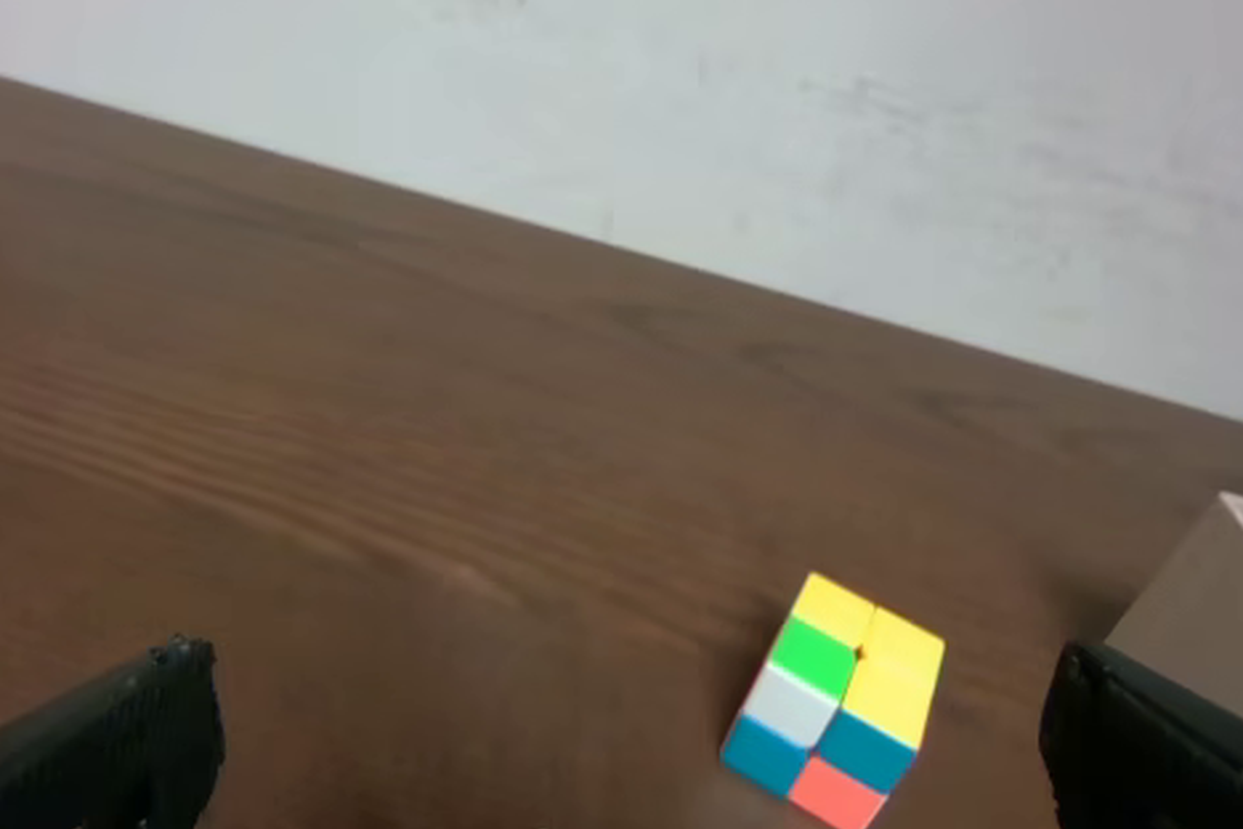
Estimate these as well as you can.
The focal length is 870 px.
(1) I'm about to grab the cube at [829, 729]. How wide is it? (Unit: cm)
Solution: 4.8 cm
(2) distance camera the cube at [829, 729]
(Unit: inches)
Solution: 10.1 in
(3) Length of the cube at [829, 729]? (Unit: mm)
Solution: 68 mm
